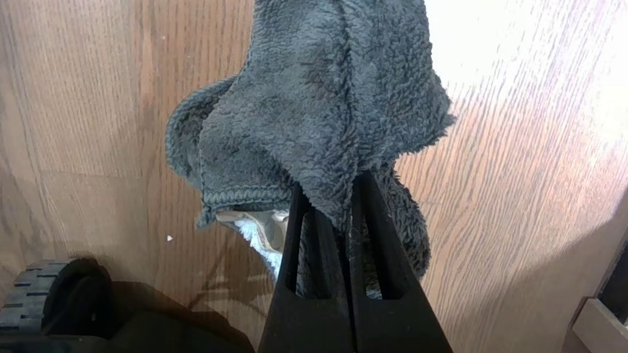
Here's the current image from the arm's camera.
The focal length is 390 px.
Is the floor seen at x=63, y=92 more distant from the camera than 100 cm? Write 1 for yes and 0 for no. 0
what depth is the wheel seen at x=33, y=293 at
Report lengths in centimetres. 42.9 cm.
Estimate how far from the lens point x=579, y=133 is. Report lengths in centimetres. 45.1 cm.
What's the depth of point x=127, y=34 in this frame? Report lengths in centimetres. 42.2 cm.
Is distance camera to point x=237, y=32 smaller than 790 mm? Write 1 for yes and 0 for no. 1
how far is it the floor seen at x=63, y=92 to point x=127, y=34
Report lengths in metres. 0.107 m.
